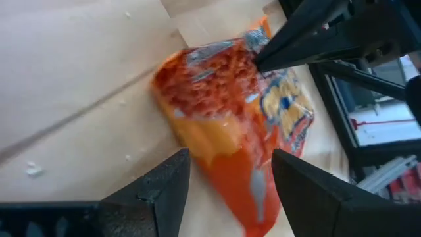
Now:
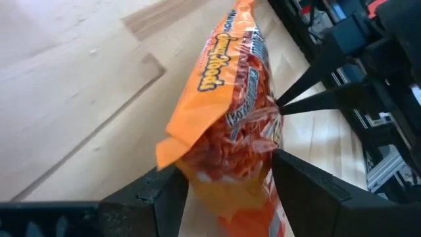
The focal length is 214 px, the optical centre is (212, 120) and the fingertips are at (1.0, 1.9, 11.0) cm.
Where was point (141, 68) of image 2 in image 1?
[168, 41]
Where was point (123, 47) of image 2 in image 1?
[155, 18]
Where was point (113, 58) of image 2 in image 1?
[145, 24]
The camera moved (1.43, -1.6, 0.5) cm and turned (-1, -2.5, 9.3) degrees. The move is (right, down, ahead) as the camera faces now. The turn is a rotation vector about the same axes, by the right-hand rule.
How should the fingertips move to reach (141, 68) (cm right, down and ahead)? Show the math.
Match in image 1: (168, 41)
Lens distortion: small
Corrected for the turn = (168, 41) rotated by (1, 2.5, -9.3) degrees = (165, 45)
Disparity in x = 165 − 141 = 24 px
Pixels from centre = 165 − 212 = -47 px
Depth = (focal length × move right − pixels from centre × move ahead) / disparity = (214 × 1.43 − (-47) × 0.5) / 24 = (306.02 − (-23.5)) / 24 = 329.52 / 24 = 13.7 cm
Right of the camera = (x − centre x) × depth / focal length = (141 − 212) × 13.7 / 214 = -4.5 cm
Down from the camera = (y − centre y) × depth / focal length = (68 − 120) × 13.7 / 214 = -3.3 cm
Offset = (right, down, depth) − fingertips = (-4.5, -3.3, 13.7) − (1.0, 1.9, 11.0) = (-5.5, -5.2, 2.7) cm
Would the fingertips close on that exact spot? no
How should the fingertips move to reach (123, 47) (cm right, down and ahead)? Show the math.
Match in image 1: (155, 18)
Lens distortion: small
Corrected for the turn = (155, 18) rotated by (1, 2.5, -9.3) degrees = (149, 24)
Disparity in x = 149 − 123 = 26 px
Pixels from centre = 149 − 212 = -63 px
Depth = (focal length × move right − pixels from centre × move ahead) / disparity = (214 × 1.43 − (-63) × 0.5) / 26 = (306.02 − (-31.5)) / 26 = 337.52 / 26 = 13.0 cm
Right of the camera = (x − centre x) × depth / focal length = (123 − 212) × 13.0 / 214 = -5.4 cm
Down from the camera = (y − centre y) × depth / focal length = (47 − 120) × 13.0 / 214 = -4.4 cm
Offset = (right, down, depth) − fingertips = (-5.4, -4.4, 13.0) − (1.0, 1.9, 11.0) = (-6.4, -6.3, 2.0) cm
Would the fingertips close on that exact spot? no
